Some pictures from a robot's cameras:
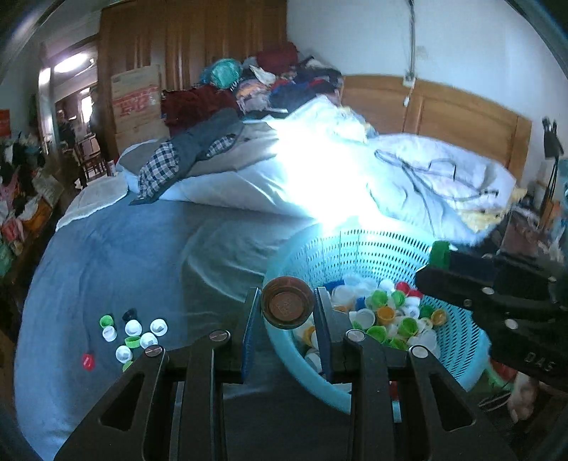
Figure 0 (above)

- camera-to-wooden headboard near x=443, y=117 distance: 84.5 cm
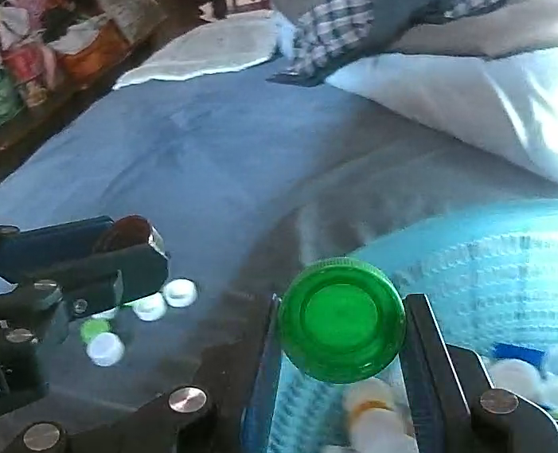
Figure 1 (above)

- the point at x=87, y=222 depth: 18.8 cm
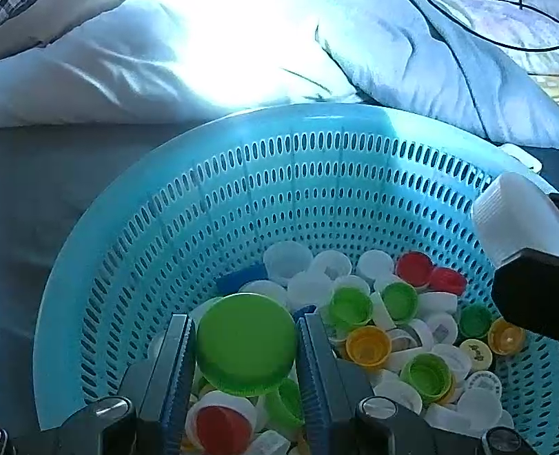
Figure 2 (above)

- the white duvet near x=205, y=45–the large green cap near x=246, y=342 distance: 51.4 cm
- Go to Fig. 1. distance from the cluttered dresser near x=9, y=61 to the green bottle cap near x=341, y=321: 177.5 cm
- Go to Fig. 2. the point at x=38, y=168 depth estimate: 44.7 cm
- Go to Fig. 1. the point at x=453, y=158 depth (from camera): 60.5 cm
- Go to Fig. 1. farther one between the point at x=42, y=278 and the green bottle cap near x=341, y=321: the point at x=42, y=278
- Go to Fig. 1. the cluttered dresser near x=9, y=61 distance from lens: 147.3 cm
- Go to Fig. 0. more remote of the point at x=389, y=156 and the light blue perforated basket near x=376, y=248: the point at x=389, y=156
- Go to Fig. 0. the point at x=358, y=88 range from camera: 126.9 cm
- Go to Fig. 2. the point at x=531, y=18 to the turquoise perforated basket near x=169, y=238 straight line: 63.0 cm
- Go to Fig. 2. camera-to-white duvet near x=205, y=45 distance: 53.6 cm
